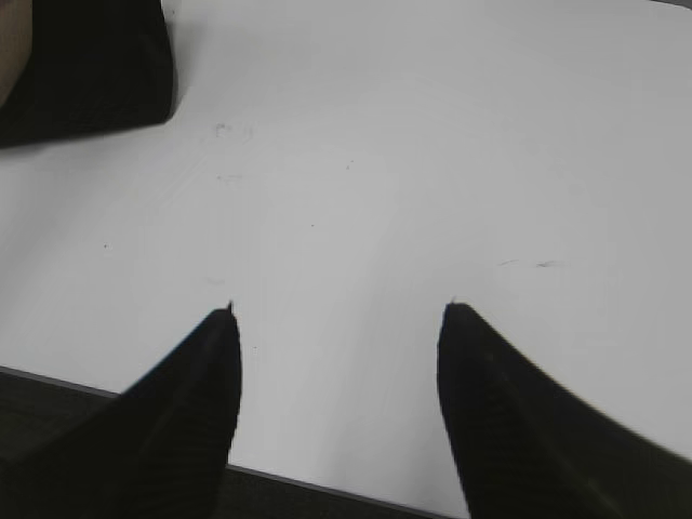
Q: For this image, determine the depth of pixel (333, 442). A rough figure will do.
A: 13 inches
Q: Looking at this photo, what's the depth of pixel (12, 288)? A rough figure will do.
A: 15 inches
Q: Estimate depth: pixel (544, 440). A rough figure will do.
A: 3 inches
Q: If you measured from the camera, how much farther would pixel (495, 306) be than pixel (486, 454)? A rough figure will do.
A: 11 inches
